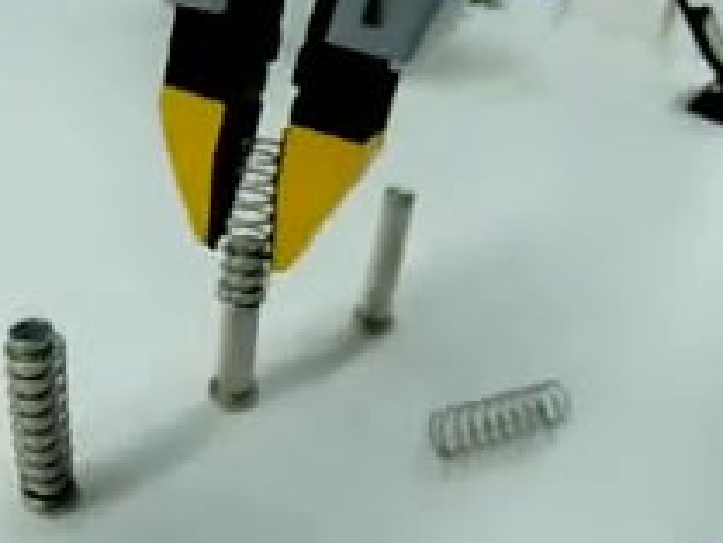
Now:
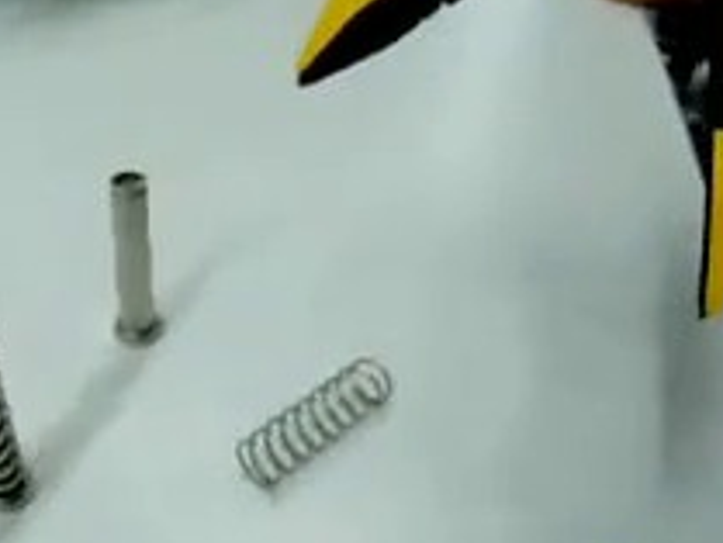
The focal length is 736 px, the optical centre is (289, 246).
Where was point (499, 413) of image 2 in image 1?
[651, 462]
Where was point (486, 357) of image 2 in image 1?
[652, 420]
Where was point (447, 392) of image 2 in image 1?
[613, 435]
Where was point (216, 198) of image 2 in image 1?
[460, 247]
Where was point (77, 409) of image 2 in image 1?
[307, 362]
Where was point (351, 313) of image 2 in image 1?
[550, 357]
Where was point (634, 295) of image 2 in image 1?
out of view
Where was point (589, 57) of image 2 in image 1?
out of view
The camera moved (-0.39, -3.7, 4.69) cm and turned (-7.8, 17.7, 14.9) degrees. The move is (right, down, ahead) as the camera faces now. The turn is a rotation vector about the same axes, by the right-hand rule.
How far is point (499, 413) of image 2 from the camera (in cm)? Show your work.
In image 1: (651, 462)
Lens distortion: too large to triangulate
Depth ≈ 22.9 cm
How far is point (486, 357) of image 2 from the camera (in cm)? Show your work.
In image 1: (652, 420)
Lens distortion: too large to triangulate
Depth ≈ 25.3 cm
